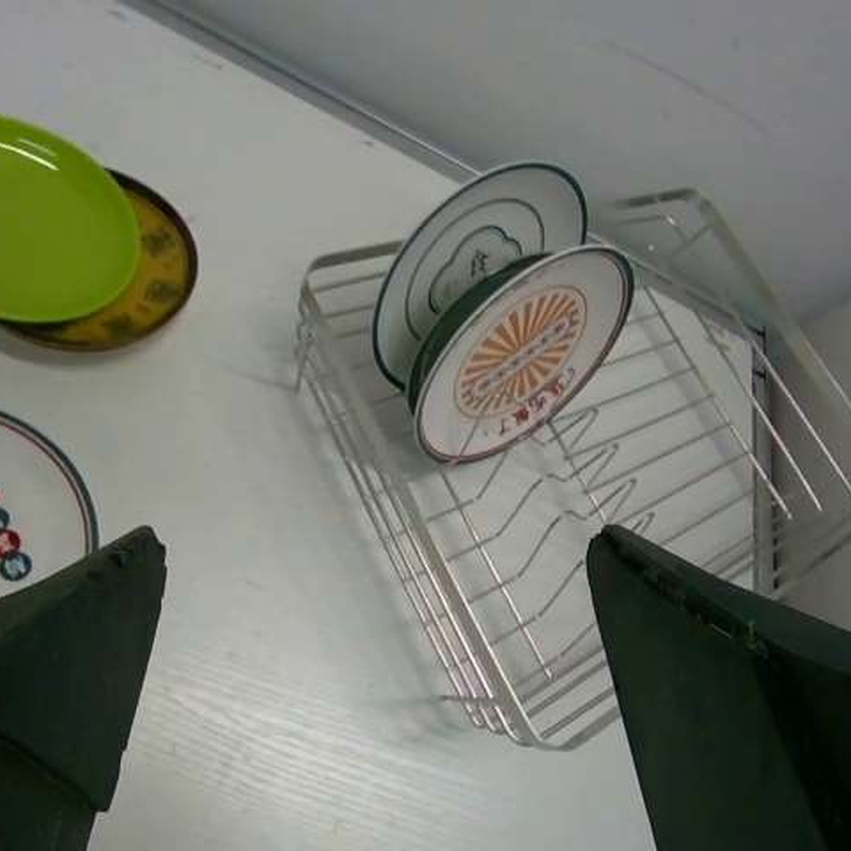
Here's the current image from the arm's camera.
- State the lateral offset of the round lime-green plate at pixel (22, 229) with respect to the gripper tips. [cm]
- left 22.4 cm
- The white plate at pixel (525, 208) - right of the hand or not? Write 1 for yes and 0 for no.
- 1
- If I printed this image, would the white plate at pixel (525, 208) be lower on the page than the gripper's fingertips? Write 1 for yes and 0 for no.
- 0
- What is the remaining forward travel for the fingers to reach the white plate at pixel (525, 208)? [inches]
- 12.8 in
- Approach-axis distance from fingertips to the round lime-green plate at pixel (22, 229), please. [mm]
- 308 mm
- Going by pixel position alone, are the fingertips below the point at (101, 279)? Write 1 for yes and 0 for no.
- 1
